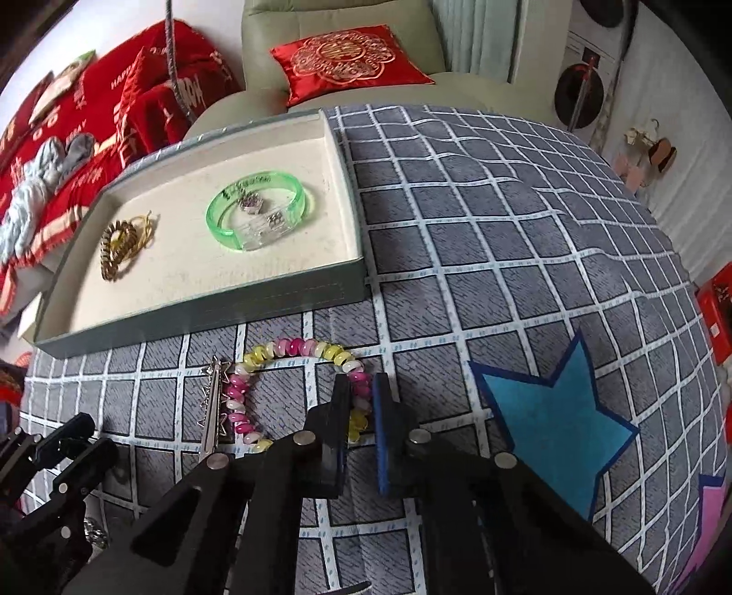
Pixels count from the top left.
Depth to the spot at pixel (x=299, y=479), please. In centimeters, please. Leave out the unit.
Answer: 6.4
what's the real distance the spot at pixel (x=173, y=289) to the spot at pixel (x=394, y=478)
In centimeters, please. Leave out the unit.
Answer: 18.0
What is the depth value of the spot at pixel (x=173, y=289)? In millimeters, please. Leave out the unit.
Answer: 164
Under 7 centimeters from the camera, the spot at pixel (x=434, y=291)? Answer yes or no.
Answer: no
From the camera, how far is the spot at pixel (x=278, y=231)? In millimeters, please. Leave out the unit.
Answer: 178
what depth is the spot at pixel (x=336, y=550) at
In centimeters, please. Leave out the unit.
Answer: 9.4
